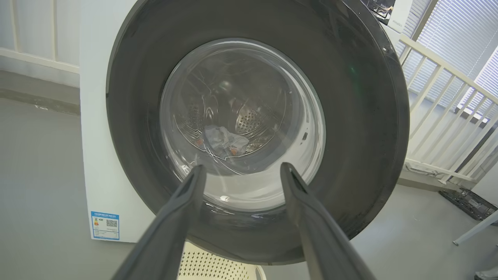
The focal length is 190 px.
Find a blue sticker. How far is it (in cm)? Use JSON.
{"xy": [104, 221], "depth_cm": 43.6}
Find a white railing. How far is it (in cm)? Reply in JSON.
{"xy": [446, 136], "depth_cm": 126.3}
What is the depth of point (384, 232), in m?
0.919
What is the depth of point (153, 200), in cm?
36.9
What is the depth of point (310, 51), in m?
0.226
